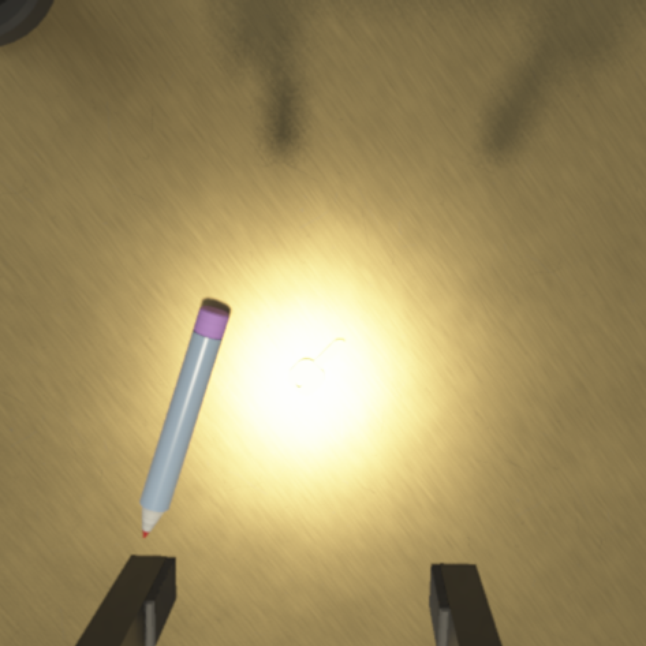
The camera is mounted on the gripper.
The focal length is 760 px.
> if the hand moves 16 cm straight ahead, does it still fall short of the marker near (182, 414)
Yes.
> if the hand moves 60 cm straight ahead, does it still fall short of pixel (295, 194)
No.
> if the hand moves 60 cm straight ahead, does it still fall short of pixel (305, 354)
No.
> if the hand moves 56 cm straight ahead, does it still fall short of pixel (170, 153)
No.
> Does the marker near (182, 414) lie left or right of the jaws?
Left.
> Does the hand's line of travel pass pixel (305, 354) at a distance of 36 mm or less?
Yes.
